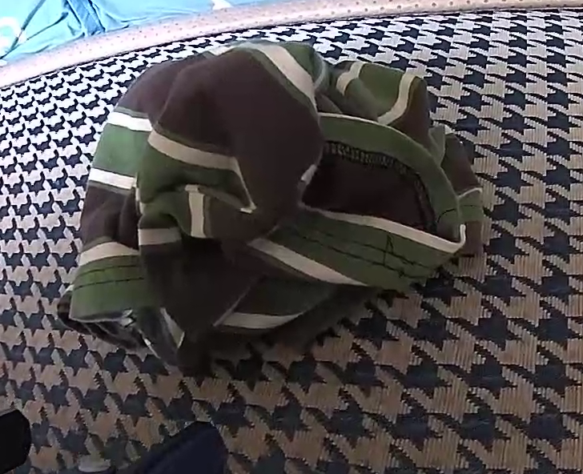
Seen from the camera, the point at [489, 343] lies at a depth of 0.22 m.
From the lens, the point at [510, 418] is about 0.19 m away.
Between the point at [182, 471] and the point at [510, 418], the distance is 0.13 m.
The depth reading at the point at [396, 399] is 0.22 m.
